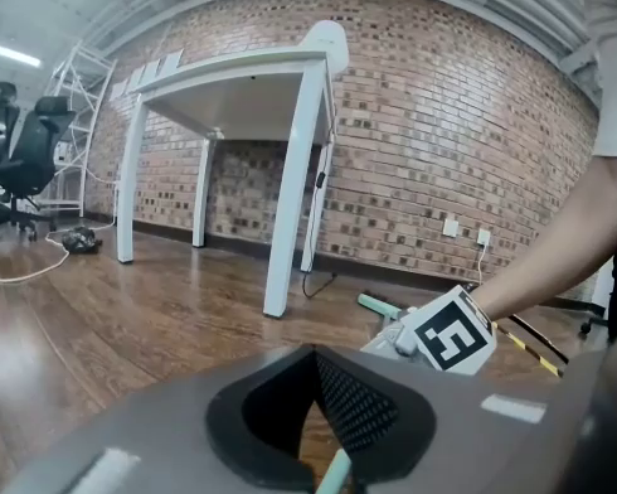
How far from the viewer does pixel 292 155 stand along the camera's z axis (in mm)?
448

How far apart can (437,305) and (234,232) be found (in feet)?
3.817

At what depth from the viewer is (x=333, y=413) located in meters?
0.077

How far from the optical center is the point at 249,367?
7.3 centimetres

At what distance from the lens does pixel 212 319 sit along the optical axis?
0.446 meters

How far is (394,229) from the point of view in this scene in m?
1.007

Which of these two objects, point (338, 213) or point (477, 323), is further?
point (338, 213)

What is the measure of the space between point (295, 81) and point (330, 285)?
79.9 cm

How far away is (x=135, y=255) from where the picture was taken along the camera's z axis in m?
0.769

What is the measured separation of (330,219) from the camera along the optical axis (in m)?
1.054

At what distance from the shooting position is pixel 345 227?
41.20 inches

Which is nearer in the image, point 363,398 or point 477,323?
point 363,398

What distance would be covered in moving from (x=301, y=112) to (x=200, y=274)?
69.4cm

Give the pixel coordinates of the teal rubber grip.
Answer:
(330, 488)

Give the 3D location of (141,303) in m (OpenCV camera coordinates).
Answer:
(-0.473, 0.155, 0.425)

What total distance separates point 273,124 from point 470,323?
3.323ft

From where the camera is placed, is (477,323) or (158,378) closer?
(477,323)

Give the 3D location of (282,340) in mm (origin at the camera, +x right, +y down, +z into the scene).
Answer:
(-62, 223, 421)
